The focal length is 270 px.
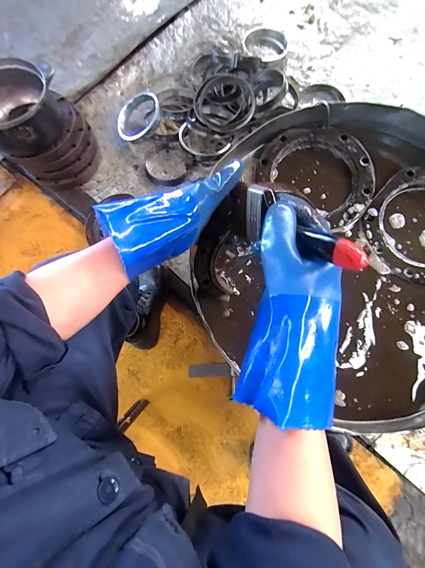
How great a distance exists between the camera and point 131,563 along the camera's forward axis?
0.20 m

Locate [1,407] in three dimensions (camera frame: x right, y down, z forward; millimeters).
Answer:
(-187, 110, 244)

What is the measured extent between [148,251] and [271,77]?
918 millimetres

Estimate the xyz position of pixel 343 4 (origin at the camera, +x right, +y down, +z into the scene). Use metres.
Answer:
(0.512, -1.093, 1.077)

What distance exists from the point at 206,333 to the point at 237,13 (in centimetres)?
123.4

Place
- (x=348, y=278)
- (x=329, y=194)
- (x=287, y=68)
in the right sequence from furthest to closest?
(x=287, y=68) → (x=329, y=194) → (x=348, y=278)

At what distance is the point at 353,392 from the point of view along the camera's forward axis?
45.1cm

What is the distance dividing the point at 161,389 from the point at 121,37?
4.437ft

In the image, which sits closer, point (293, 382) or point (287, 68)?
point (293, 382)

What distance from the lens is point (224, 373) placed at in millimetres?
789

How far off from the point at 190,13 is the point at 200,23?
0.176ft

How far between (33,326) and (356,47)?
1377 millimetres

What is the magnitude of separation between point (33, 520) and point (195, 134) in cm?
100.9

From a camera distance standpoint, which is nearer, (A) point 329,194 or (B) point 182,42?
(A) point 329,194

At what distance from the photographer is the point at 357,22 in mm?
1048

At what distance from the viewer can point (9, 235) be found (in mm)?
970

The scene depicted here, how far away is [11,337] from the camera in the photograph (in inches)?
11.29

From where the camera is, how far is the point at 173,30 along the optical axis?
103.4 centimetres

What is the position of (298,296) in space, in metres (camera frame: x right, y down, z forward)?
(0.083, 0.012, 0.268)

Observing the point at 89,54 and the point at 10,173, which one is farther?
the point at 89,54

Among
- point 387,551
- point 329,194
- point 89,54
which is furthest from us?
point 89,54

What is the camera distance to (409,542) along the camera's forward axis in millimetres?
681

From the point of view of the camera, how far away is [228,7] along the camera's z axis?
3.489 feet
